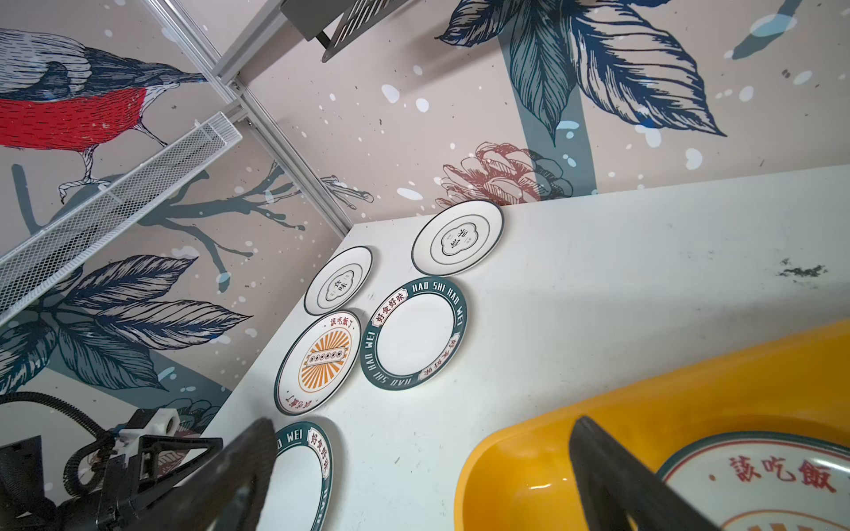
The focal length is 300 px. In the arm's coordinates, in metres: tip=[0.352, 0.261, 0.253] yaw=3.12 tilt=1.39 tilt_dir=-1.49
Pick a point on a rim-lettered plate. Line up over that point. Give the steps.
Rim-lettered plate: at (417, 323)
Spot straight below the gripper: below the picture
Error right in the picture ~ -0.132 m
Error up in the picture ~ 0.263 m
Picture right, in the arm's axes = (cos(yaw), sin(yaw)) = (cos(3.12), sin(3.12)) = (-1.000, 0.022)
Picture up, in the arm's axes = (-sin(yaw), cos(yaw)) = (-0.022, -1.000)
Move = error right * picture right + error up * picture up = -0.132 * (-1.000, 0.022) + 0.263 * (-0.022, -1.000) = (0.126, -0.266) m
Goal = tip + move = (0.352, 0.261) + (0.126, -0.266) = (0.478, -0.005) m
Distance to move = sqrt(0.126**2 + (-0.266)**2) = 0.294 m
Lined up before moving (within 0.02 m)? 0.294 >= 0.02, so no
